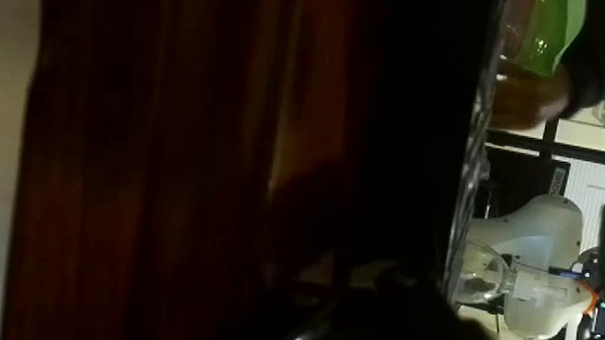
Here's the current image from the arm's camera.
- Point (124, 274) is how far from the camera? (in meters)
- Looks like 0.12 meters.
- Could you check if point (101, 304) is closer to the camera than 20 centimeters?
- yes
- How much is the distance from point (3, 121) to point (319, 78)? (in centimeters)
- Approximately 13 centimeters.
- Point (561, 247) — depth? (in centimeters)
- Depth: 96 centimeters.
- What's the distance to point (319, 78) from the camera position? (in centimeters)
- It's about 12 centimeters away.
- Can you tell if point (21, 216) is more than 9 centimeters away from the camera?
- yes
